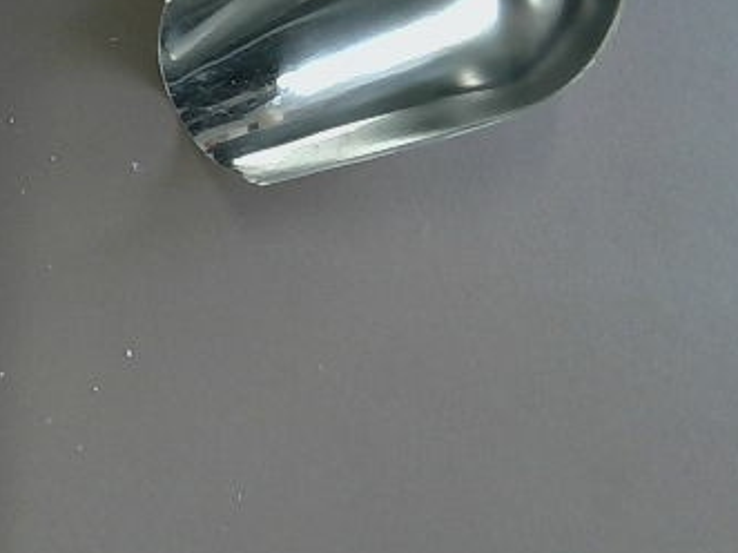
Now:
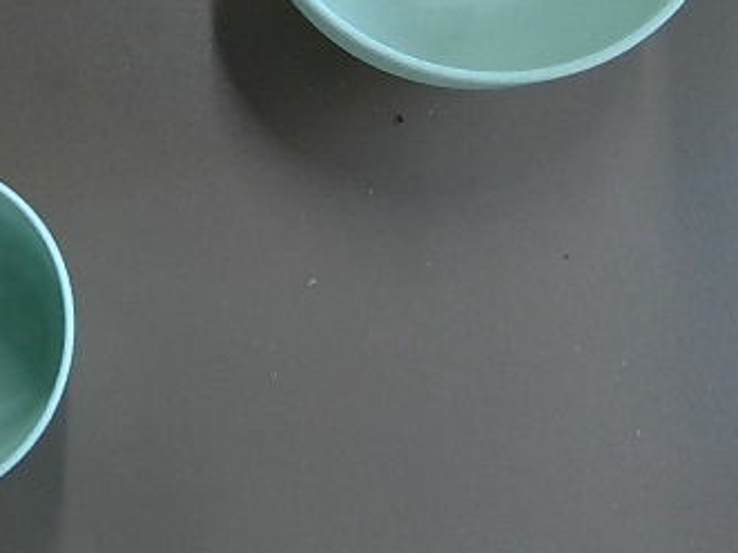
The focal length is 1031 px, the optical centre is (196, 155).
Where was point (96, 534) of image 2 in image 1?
out of view
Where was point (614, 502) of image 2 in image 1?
out of view
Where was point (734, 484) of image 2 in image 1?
out of view
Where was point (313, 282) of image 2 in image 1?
out of view
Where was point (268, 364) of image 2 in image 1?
out of view
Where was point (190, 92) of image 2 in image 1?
out of view
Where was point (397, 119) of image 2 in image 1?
out of view
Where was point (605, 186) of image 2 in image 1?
out of view
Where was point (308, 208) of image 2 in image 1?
out of view
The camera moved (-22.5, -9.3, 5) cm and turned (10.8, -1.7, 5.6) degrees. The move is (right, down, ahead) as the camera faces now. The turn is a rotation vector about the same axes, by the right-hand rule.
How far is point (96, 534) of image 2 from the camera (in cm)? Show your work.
Match in image 1: out of view, so can't triangulate
Estimated depth: about 29.7 cm
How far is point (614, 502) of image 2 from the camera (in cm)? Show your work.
Match in image 1: out of view, so can't triangulate
Estimated depth: about 30.0 cm
